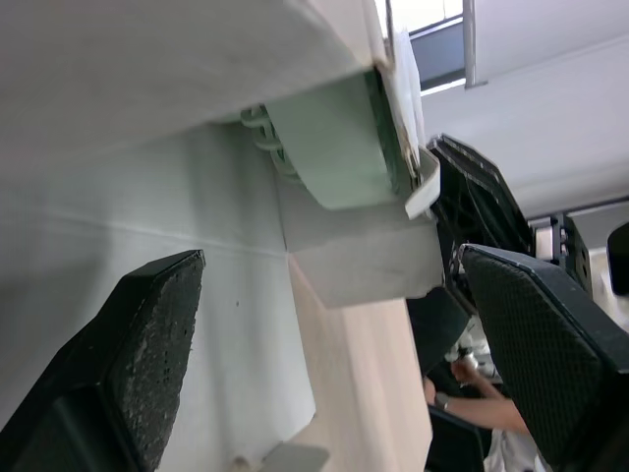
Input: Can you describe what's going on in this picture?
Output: A gripper with two black textured fingers is held close to a white, box-like enclosure with a pale green plastic object partly inside it. A light wood-toned surface lies below, and black equipment and a person's arms can be seen in the background on the right. The view is tilted, with a bright window near the top.
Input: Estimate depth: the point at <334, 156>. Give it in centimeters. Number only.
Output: 11.6
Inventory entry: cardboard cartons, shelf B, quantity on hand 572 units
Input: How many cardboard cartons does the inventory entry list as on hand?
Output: The entry lists 572 units on hand.
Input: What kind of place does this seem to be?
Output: An indoor room with white walls
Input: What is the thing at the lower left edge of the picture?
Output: A black gripper finger
